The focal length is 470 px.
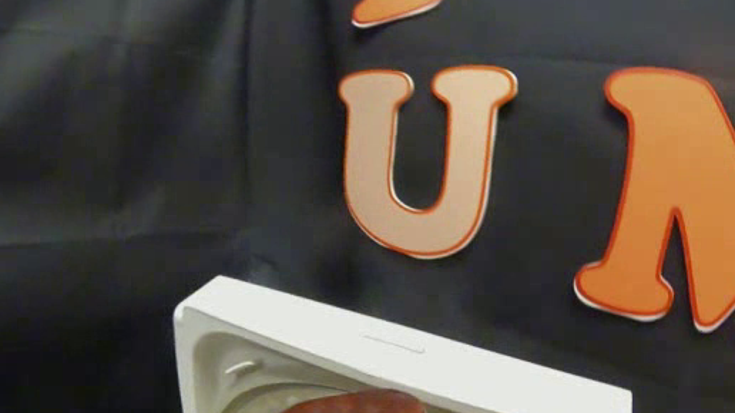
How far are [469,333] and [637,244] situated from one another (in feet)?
0.836

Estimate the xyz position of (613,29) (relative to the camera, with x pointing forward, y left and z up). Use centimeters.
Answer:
(46.2, -30.6, 24.7)

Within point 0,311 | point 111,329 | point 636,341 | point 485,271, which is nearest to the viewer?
point 636,341

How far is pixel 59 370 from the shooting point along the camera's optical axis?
722mm

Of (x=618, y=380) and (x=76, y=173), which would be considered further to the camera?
(x=76, y=173)

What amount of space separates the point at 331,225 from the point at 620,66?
516 millimetres

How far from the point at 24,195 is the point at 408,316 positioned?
2.302 ft

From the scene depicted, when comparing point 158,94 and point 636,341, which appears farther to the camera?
point 158,94

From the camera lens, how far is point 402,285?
0.649 meters

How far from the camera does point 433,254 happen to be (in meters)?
0.617

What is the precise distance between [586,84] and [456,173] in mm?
218

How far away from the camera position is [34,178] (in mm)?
659

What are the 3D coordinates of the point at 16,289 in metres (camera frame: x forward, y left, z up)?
(0.654, 0.647, -0.164)

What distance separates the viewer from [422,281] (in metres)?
0.627

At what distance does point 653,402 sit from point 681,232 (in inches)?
8.58

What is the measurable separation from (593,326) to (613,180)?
0.621ft

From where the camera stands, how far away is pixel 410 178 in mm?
652

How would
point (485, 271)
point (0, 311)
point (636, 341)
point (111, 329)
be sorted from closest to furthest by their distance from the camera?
point (636, 341)
point (485, 271)
point (0, 311)
point (111, 329)

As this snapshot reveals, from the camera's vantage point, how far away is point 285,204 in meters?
0.819

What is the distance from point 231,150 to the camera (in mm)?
879

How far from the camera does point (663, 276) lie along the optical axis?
428mm

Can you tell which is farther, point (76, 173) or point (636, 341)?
point (76, 173)

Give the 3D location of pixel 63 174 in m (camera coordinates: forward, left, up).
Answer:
(0.692, 0.541, 0.079)
